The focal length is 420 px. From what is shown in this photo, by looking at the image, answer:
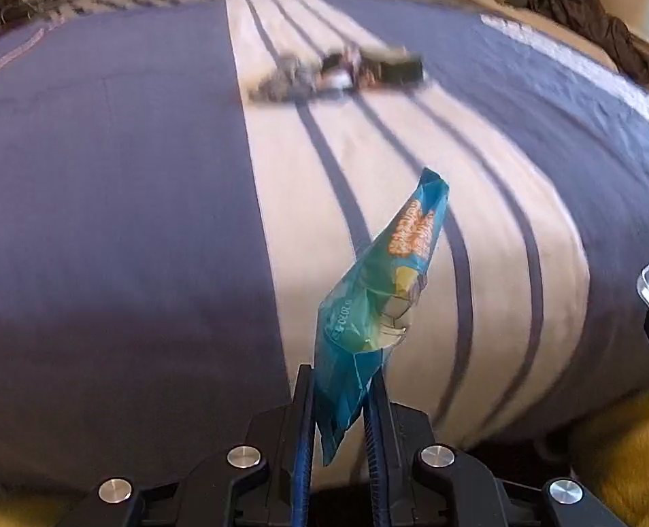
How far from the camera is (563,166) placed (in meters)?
0.287

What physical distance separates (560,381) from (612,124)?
0.344 metres

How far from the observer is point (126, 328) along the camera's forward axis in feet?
0.614

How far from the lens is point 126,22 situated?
598 mm

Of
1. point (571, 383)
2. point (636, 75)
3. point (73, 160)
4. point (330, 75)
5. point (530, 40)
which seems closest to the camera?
point (73, 160)

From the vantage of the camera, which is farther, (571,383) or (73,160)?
(571,383)

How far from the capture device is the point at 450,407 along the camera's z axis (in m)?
0.270

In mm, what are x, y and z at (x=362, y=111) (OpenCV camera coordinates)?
(30, -124, 325)

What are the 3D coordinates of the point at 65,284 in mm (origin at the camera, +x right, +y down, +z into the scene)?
(-133, 10, 185)

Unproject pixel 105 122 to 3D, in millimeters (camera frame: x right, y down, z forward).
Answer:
(-179, -114, 294)

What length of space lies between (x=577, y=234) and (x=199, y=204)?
0.781 feet

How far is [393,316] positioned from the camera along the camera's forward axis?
10.0 cm

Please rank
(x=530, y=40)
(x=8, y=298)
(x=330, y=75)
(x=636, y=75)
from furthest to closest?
(x=636, y=75) > (x=530, y=40) > (x=330, y=75) > (x=8, y=298)

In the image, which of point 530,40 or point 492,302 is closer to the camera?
point 492,302

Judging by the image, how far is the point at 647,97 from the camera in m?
0.659

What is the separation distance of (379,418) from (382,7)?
35.49 inches

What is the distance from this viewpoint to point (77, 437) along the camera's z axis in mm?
204

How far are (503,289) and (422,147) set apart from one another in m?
0.117

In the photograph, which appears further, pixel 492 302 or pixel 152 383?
pixel 492 302

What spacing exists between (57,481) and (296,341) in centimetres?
21.6

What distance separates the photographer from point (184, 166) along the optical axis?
247 millimetres

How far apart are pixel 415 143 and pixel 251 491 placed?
10.33 inches

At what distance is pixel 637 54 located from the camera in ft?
3.077
